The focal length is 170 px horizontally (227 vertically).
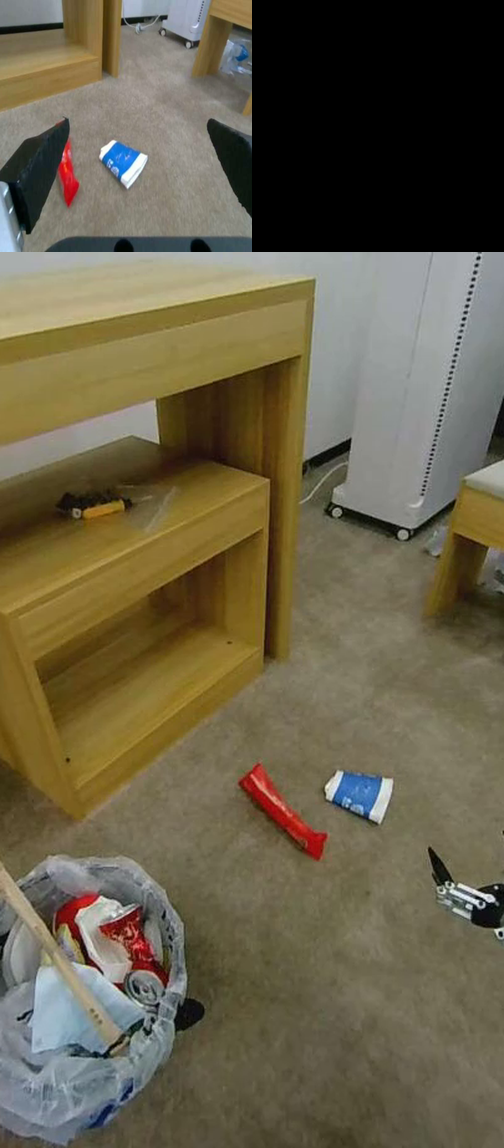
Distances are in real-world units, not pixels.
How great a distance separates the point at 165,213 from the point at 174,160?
0.150 meters

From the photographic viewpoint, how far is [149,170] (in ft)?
1.597

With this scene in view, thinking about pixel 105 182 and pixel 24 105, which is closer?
pixel 105 182

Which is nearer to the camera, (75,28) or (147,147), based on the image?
(147,147)

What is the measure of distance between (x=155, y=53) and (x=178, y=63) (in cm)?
16.4

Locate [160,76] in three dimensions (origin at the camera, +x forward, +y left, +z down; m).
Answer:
(0.900, -0.184, -0.196)

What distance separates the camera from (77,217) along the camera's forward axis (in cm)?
37.9

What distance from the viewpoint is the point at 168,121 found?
652 mm

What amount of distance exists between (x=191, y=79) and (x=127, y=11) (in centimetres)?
87.8

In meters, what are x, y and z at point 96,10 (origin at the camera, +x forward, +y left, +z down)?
(0.682, 0.121, -0.350)

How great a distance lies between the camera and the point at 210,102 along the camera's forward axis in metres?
0.782

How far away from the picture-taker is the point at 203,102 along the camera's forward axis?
774mm

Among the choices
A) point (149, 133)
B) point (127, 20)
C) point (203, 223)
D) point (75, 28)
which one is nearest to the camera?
point (203, 223)

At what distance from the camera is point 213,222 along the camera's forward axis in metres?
0.407

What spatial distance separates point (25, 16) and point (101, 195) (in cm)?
108.1

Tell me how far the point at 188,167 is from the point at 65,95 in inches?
19.93

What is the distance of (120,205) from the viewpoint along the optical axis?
0.409 m

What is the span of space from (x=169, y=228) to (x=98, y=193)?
0.180 meters

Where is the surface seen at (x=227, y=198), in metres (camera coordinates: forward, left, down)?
(0.455, -0.274, 0.147)

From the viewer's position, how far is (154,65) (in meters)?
0.990

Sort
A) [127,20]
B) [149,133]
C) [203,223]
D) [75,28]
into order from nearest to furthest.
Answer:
[203,223] < [149,133] < [75,28] < [127,20]

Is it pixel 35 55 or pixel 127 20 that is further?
pixel 127 20

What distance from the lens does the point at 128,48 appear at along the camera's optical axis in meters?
1.139
